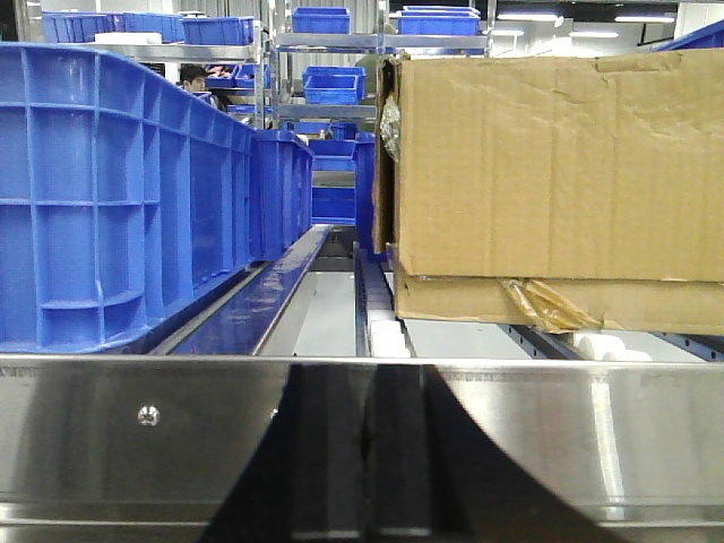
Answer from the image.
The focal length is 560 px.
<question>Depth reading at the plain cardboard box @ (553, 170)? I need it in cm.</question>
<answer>39.2</answer>
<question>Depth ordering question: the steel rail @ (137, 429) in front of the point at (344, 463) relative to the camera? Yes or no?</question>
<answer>No.</answer>
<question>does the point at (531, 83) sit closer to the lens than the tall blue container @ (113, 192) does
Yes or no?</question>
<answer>No.</answer>
